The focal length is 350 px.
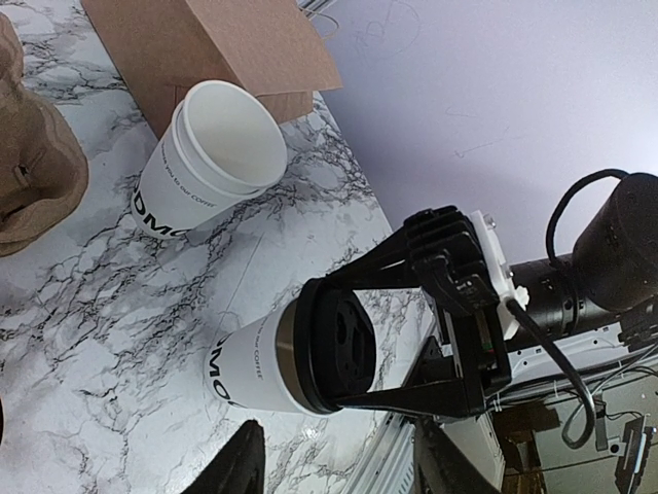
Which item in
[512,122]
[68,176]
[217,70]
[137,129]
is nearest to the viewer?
[68,176]

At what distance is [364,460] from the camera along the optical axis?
0.38 meters

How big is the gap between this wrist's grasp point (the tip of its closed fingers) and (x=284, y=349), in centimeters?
10.6

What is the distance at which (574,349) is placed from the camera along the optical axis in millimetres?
392

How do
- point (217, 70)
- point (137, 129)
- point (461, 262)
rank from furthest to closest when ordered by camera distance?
point (137, 129) > point (217, 70) > point (461, 262)

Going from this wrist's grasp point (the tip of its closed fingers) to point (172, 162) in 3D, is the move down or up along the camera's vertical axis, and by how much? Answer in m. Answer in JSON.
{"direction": "up", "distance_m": 0.113}

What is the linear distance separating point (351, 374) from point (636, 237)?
0.566ft

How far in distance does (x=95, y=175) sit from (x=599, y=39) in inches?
31.19

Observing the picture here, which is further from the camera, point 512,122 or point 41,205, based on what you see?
point 512,122

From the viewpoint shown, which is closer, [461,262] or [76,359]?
[461,262]

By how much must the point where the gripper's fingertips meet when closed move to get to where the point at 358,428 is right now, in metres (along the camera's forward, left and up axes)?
(0.301, -0.027, -0.163)

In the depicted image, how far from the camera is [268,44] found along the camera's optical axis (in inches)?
12.86

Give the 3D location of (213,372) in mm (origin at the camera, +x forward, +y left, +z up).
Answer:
(255, 97, -94)

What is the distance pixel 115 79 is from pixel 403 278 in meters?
0.34

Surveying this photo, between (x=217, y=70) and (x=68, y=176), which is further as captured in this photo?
(x=217, y=70)

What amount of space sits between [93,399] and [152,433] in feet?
0.17

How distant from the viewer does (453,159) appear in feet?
2.10

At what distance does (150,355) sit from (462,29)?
0.71m

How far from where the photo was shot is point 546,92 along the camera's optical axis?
0.52 meters

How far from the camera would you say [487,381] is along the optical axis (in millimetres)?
165

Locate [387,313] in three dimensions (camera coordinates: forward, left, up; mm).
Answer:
(546, -83, -95)

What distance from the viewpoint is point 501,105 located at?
0.56 m

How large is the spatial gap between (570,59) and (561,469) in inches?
143.35

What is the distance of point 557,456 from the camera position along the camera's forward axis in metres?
2.45

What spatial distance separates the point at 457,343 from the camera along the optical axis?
176 millimetres

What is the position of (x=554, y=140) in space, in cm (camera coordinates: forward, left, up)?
(53.9, -41.1, 21.2)

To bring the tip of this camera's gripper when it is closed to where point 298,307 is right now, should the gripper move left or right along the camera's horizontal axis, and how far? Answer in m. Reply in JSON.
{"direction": "left", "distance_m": 0.022}
